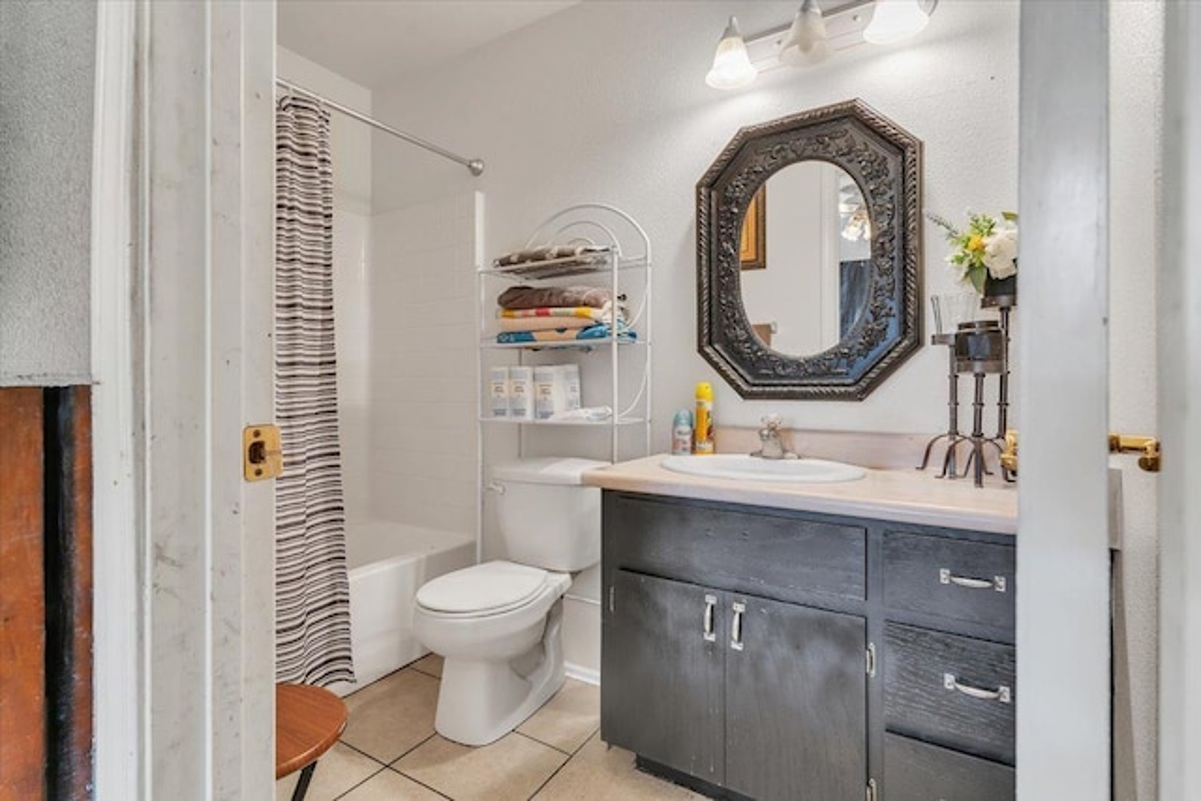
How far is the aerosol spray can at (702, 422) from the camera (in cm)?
193.8
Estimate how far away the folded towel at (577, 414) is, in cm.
209.2
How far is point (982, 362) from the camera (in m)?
1.397
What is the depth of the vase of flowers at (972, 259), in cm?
136.0
